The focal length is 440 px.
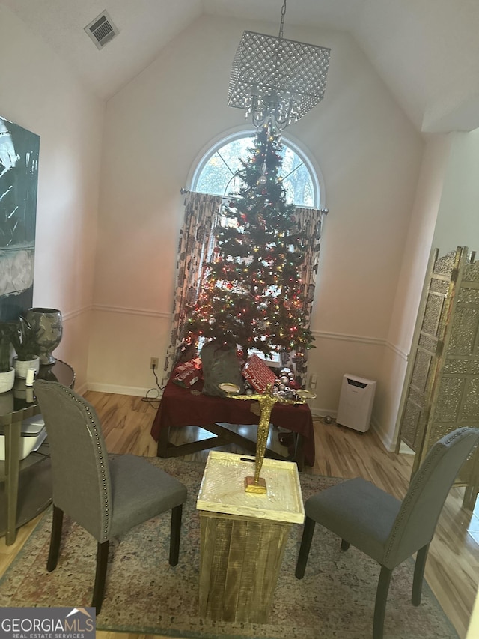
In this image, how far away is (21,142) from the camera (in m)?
2.71

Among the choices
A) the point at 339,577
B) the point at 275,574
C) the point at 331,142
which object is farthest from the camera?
the point at 331,142

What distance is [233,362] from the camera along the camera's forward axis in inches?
144

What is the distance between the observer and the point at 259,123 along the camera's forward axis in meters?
3.42

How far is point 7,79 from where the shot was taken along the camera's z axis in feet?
8.31

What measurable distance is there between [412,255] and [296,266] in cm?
129

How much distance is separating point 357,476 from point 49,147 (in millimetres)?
3455

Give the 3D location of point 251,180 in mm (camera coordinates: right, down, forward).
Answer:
(105, -1178, 3730)

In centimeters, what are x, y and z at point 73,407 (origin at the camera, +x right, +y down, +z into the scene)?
(-71, 38, 189)

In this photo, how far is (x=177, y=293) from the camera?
446cm

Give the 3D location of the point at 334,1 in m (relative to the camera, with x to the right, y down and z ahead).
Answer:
(0.79, -2.62, 3.62)

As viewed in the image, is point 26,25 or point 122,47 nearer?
point 26,25

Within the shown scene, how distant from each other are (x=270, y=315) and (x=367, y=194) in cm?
171

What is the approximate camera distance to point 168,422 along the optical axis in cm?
345

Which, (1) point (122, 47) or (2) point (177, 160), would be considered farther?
(2) point (177, 160)

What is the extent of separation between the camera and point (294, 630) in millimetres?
2051

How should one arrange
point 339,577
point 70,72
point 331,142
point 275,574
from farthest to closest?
point 331,142 > point 70,72 > point 339,577 > point 275,574

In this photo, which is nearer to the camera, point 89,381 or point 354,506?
point 354,506

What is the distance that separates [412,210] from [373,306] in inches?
41.2

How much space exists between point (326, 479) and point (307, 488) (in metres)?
0.23

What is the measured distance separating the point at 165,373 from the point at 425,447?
8.47 feet

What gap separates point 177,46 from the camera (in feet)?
13.7

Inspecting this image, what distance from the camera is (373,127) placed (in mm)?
4324
